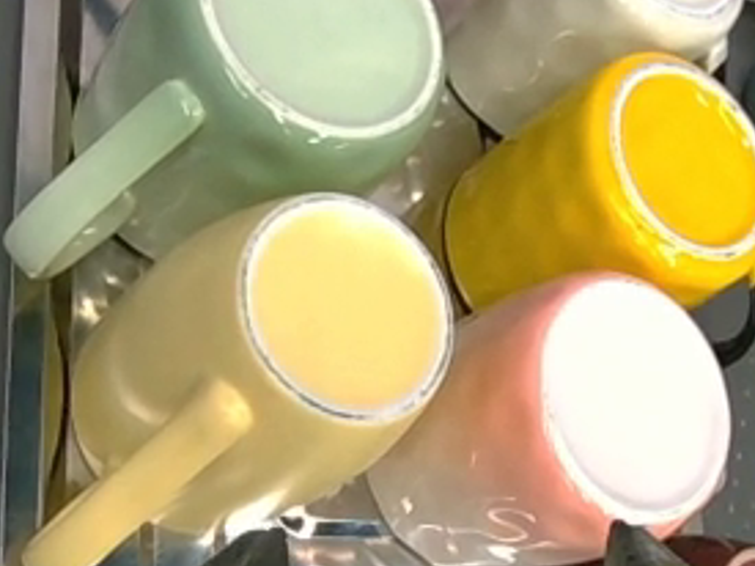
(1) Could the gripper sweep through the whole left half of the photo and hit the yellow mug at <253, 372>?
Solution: Yes
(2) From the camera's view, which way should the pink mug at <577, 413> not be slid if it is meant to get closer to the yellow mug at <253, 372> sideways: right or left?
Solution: Right
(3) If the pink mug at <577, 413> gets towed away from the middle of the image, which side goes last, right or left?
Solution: Left
